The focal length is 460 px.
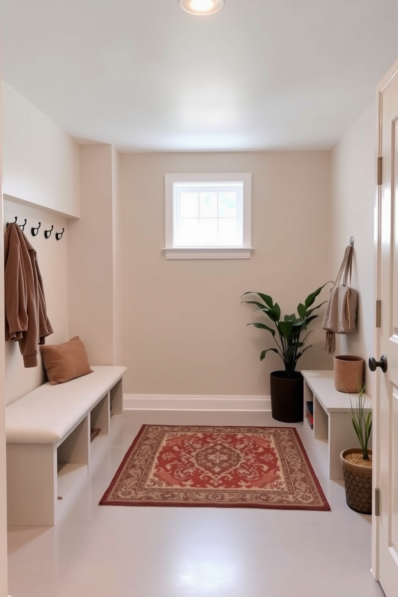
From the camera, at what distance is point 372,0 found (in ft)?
6.15

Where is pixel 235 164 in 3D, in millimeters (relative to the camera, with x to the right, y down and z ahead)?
(347, -1264, 4297)

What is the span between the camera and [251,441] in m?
3.54

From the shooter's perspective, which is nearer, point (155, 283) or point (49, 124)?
point (49, 124)

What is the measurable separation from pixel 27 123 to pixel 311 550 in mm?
2982

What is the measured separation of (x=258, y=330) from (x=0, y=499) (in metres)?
3.06

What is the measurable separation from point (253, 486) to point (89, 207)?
2.67m

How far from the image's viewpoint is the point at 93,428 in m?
3.50

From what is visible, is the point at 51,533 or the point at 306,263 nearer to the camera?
the point at 51,533

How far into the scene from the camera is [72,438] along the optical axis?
2.96 metres

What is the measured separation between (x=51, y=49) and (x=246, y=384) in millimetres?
3180

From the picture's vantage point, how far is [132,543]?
88.0 inches

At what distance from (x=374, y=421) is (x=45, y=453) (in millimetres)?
1634

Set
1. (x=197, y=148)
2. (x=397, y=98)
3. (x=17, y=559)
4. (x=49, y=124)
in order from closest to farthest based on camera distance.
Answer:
(x=397, y=98) → (x=17, y=559) → (x=49, y=124) → (x=197, y=148)

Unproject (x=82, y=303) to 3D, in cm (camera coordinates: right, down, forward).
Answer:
(-104, 5, 407)

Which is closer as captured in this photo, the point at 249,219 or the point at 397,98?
the point at 397,98

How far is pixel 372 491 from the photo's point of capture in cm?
228

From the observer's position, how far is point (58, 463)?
9.78ft

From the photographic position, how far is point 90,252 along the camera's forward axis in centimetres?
406

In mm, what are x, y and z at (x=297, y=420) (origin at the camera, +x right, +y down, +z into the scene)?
(868, 1072, 3992)

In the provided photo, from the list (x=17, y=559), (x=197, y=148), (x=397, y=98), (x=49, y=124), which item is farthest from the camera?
(x=197, y=148)

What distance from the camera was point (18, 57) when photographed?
2373 mm

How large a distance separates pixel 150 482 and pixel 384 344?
5.78 feet
